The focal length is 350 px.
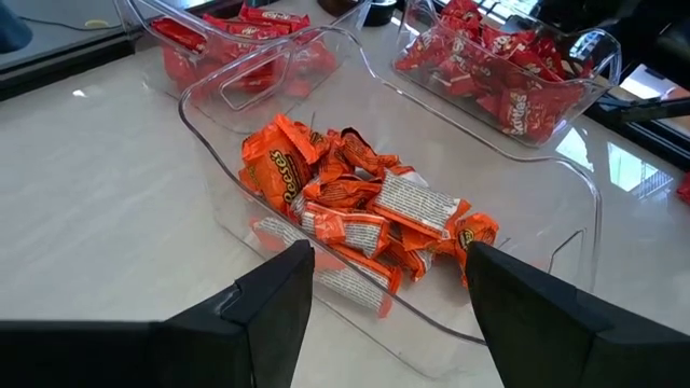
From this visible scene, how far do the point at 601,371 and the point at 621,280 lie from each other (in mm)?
379

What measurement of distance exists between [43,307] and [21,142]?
0.149m

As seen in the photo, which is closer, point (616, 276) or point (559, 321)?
point (559, 321)

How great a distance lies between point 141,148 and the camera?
303 mm

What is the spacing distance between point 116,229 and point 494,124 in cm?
41.9

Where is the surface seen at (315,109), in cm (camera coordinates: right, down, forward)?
(-3.6, -9.8, 38.7)

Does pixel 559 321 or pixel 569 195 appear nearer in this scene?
pixel 559 321

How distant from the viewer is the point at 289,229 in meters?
0.241

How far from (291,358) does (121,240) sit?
227 millimetres

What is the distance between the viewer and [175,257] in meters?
0.255

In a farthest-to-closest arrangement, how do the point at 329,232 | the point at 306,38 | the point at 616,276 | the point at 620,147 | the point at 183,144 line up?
the point at 620,147 > the point at 616,276 > the point at 183,144 > the point at 306,38 > the point at 329,232

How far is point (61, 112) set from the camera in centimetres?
30.4

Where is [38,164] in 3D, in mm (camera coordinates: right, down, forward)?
(-244, -26, 272)

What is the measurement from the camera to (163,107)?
33.6cm

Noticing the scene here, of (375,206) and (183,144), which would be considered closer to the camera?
(375,206)

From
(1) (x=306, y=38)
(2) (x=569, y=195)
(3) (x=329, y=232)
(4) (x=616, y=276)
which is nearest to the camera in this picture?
(3) (x=329, y=232)

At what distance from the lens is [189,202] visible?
28.4 centimetres

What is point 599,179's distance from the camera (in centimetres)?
43.9

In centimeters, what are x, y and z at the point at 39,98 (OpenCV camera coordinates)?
(-27.5, -8.8, 30.8)

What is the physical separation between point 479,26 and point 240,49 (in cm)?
36.3

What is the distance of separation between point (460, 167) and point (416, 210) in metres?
0.149

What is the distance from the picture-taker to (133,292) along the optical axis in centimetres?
23.3

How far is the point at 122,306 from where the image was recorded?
22.7 centimetres
